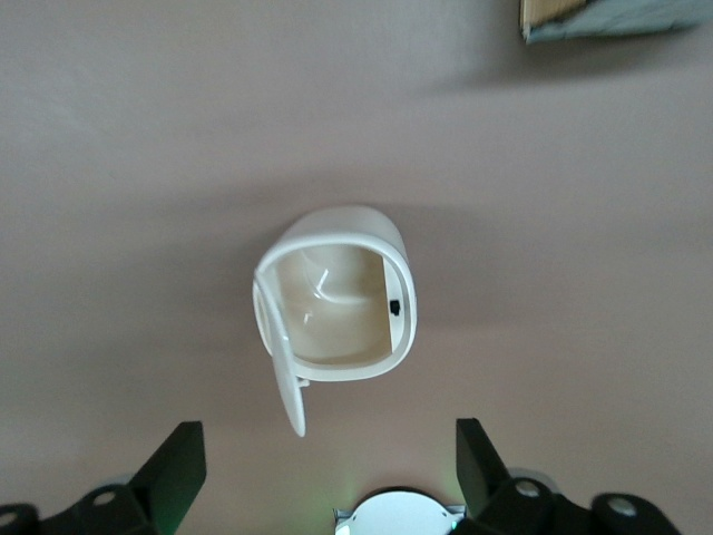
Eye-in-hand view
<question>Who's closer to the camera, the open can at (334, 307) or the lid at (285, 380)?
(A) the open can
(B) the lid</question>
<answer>(B) the lid</answer>
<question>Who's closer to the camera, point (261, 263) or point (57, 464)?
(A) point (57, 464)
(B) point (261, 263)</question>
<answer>(B) point (261, 263)</answer>
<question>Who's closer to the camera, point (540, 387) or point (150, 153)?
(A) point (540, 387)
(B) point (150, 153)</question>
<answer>(B) point (150, 153)</answer>
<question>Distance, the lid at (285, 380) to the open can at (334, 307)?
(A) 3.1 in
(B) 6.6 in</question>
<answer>(B) 6.6 in</answer>
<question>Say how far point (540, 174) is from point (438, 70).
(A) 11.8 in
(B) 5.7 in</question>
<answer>(B) 5.7 in</answer>
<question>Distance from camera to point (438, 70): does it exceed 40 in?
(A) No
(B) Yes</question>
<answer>(A) No</answer>
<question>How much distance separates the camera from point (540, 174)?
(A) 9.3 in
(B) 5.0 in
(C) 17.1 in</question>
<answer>(C) 17.1 in</answer>
